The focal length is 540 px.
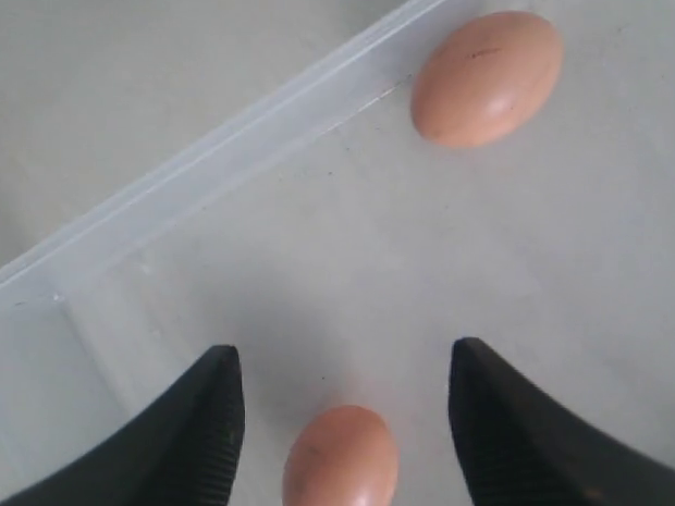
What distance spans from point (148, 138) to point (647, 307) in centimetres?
22.5

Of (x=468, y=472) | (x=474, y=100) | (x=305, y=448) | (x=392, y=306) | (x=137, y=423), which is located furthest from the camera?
(x=392, y=306)

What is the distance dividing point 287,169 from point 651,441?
0.616 feet

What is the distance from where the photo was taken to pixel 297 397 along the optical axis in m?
0.244

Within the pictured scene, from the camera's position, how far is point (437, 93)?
18.6cm

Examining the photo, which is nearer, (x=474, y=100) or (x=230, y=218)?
(x=474, y=100)

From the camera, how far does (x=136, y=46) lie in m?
0.244

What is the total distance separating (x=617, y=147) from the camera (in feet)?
0.704

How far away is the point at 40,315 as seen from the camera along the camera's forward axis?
0.851 ft

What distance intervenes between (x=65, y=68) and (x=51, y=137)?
0.033 meters

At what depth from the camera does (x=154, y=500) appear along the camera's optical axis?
0.227 ft

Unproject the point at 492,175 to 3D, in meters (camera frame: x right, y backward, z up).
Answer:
(0.065, -0.223, 0.032)

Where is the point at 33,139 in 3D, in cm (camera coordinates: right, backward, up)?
(-14.4, -25.5, 5.4)

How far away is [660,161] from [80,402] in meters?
0.275

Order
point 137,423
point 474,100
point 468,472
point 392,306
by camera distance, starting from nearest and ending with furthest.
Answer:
point 137,423 < point 468,472 < point 474,100 < point 392,306

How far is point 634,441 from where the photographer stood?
0.223m

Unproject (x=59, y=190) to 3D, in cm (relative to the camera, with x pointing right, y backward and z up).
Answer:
(-13.1, -25.4, 2.9)

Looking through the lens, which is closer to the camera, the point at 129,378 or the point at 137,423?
the point at 137,423

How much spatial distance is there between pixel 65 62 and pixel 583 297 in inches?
9.93

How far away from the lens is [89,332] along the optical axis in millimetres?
257

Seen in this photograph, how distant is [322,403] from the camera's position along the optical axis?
0.794ft

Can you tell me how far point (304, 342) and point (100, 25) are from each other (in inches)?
6.79

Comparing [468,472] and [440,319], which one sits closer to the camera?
[468,472]
